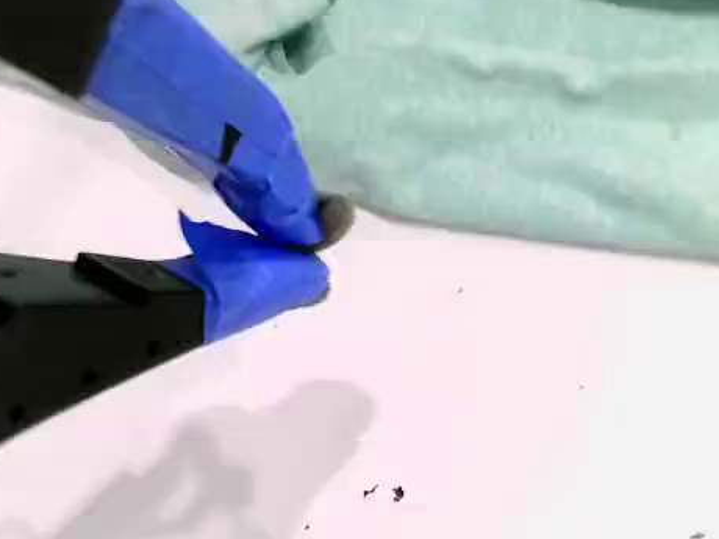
Depth of the point at (469, 538) from the viewer? Tell me briefly. -> Close to 160 millimetres.
Pick the farther one: the point at (638, 352) or the point at (14, 125). Tell me briefly. -> the point at (14, 125)
Say the depth of the point at (166, 413). Tell me briefly. -> Looks like 192 millimetres.
Less than 400 millimetres between the lens and the point at (297, 533)? -> Yep.
What depth does the camera see the point at (399, 286) at? Tell me briefly. -> 193 millimetres.
